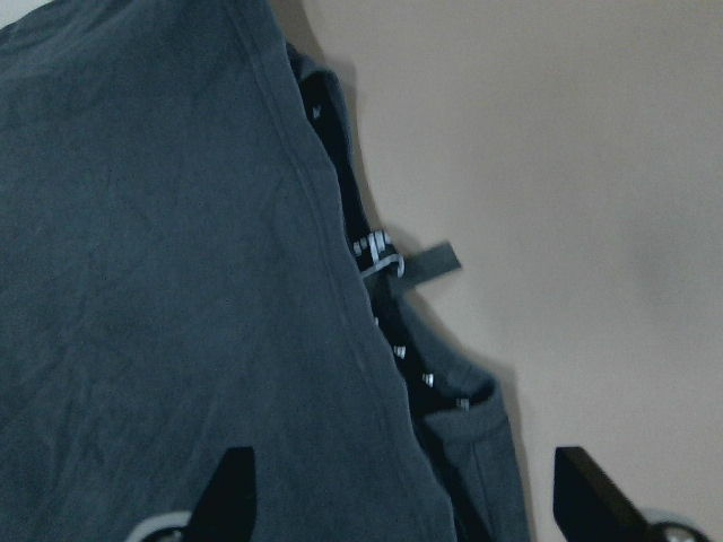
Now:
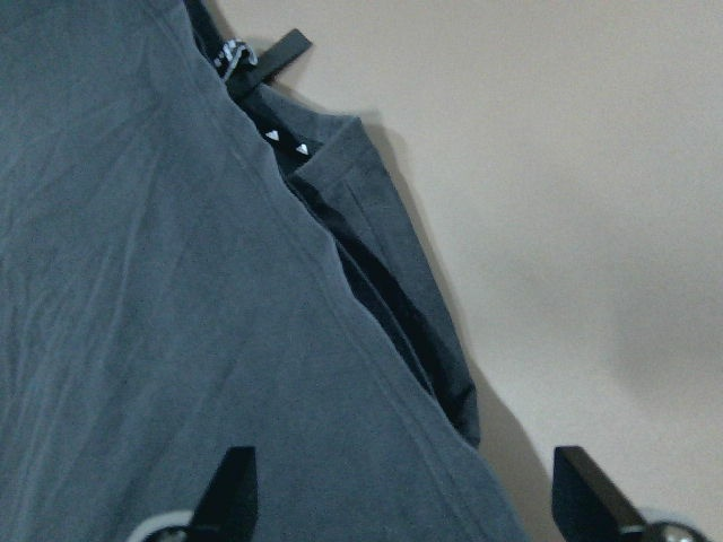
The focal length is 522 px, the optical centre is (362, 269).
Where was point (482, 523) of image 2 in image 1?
out of view
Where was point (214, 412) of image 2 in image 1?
out of view
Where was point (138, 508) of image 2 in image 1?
out of view
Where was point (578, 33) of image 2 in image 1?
out of view
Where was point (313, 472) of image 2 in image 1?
out of view
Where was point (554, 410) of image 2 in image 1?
out of view
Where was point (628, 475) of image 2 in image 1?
out of view
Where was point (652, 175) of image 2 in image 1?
out of view
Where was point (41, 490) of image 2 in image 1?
out of view
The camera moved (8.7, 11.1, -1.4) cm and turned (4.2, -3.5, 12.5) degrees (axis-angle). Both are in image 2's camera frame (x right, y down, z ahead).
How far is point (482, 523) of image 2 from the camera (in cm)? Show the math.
Match in image 1: out of view, so can't triangulate
Depth ~ 19.2 cm
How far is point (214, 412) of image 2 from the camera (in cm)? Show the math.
Match in image 1: out of view, so can't triangulate
Depth ~ 25.1 cm
